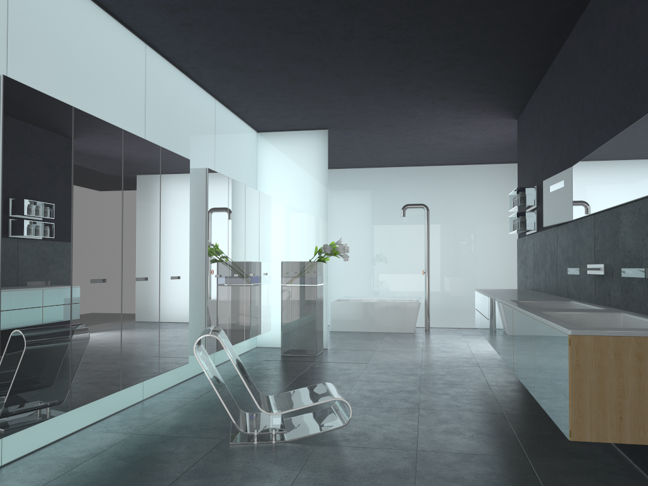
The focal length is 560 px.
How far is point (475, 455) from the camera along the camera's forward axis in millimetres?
4179

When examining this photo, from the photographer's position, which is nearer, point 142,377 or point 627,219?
point 627,219

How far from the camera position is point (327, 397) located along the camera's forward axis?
460 centimetres

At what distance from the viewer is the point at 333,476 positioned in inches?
148

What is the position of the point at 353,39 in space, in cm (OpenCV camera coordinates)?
(31, -226, 588)

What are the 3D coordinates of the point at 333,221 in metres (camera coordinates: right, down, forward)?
(0.24, -0.80, 13.50)

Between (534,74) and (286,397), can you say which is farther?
(534,74)

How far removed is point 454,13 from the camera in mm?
5276

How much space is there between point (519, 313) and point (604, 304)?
33.1 inches

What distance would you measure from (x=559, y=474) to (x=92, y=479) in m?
3.11

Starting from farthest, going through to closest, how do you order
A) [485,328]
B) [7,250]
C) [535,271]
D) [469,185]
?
[469,185], [535,271], [485,328], [7,250]

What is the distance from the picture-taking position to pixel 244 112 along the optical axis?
8641mm

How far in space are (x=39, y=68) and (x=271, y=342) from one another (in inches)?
248

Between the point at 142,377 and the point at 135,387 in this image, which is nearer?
the point at 142,377

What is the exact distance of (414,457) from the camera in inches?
162

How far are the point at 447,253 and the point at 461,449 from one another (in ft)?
29.5

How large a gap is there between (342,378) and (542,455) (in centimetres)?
325

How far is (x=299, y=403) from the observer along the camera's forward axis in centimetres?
462

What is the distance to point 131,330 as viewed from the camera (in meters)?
4.89

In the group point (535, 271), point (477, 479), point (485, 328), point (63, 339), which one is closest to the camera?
point (477, 479)

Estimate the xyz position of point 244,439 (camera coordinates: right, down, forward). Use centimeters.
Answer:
(-64, 148, 451)

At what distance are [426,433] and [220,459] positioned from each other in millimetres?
1742

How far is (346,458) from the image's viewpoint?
162 inches
